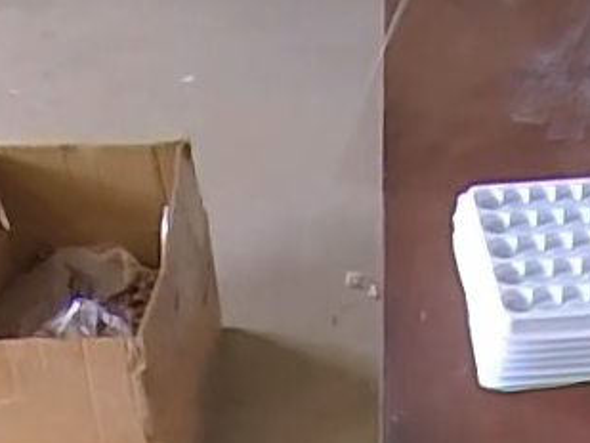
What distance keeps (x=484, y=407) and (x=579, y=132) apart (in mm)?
204

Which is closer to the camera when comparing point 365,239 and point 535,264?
point 535,264

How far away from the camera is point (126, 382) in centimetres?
105.4

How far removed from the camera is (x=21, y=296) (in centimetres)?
142.8

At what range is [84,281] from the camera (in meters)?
1.411

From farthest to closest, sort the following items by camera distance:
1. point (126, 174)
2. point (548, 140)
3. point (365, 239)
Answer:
point (365, 239), point (126, 174), point (548, 140)

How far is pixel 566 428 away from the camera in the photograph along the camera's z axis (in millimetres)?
414

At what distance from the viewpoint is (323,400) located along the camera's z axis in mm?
1413

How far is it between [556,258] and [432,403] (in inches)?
3.13

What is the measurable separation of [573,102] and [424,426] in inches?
9.97

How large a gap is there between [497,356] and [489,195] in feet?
0.266

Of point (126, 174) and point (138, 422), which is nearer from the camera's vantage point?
point (138, 422)

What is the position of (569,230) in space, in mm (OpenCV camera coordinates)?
(118, 4, 458)

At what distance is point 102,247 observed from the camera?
1424mm

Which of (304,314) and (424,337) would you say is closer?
(424,337)

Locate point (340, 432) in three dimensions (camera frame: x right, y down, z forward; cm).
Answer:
(6.1, 27.6, 138.7)

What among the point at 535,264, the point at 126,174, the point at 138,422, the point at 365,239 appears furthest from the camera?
the point at 365,239

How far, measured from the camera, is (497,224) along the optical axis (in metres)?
0.456

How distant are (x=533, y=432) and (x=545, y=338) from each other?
38mm

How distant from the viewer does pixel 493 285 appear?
42.6cm

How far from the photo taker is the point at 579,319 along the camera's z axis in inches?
16.23

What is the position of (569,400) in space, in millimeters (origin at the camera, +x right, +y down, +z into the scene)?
(111, 72, 425)

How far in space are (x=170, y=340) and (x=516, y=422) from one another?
86.2 centimetres
